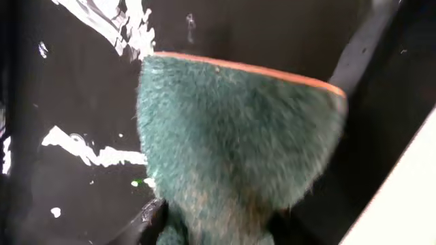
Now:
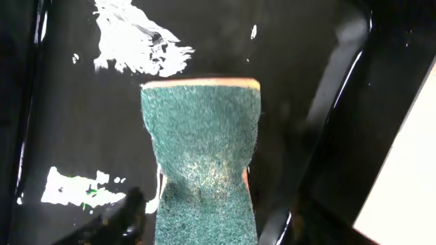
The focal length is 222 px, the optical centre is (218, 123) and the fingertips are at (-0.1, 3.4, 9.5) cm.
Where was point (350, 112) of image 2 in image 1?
[377, 79]
